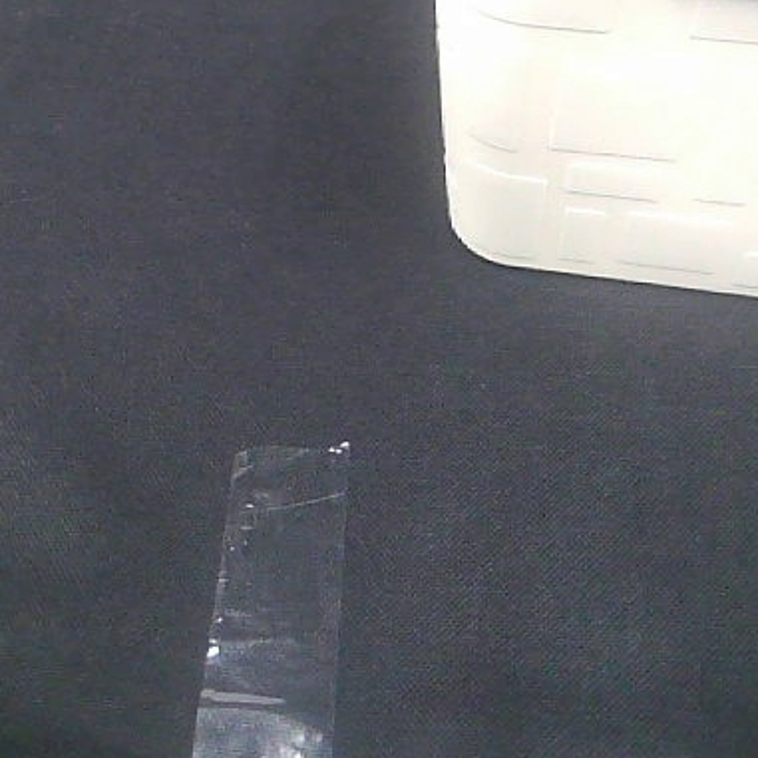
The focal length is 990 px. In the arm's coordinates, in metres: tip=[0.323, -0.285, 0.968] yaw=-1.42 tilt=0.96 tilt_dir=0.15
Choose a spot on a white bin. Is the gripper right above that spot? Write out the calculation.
White bin: at (703, 118)
Spot straight below the gripper: below the image
Error right in the image ≈ 0.110 m
Error up in the image ≈ 0.185 m
Image right, in the arm's axes = (cos(yaw), sin(yaw)) = (cos(-1.42), sin(-1.42)) = (0.150, -0.989)
Image up, in the arm's axes = (-sin(yaw), cos(yaw)) = (0.989, 0.150)
Move = error right × image right + error up × image up = 0.110 × (0.150, -0.989) + 0.185 × (0.989, 0.150) = (0.199, -0.081) m
New position = tip + move = (0.323, -0.285) + (0.199, -0.081) = (0.522, -0.366) m
Distance to move = √(0.199² + (-0.081)²) = 0.215 m
Lined up (within 0.02 m)? 0.215 ≥ 0.02, so no
